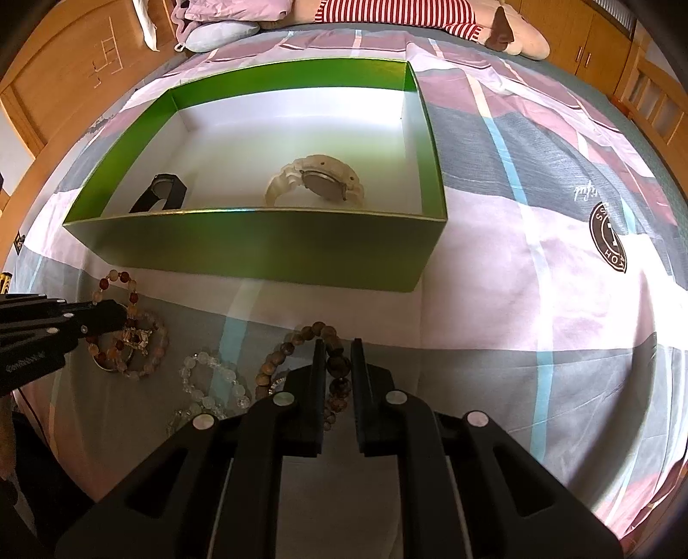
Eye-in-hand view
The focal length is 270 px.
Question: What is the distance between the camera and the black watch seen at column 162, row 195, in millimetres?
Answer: 206 mm.

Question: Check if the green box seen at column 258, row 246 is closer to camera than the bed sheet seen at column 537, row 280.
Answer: Yes.

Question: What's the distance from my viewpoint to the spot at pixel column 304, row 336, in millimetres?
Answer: 147 mm.

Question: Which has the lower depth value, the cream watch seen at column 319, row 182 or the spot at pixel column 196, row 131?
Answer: The cream watch seen at column 319, row 182.

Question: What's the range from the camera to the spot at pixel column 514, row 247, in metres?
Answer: 0.175 m.

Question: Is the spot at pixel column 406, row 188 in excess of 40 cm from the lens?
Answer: No.

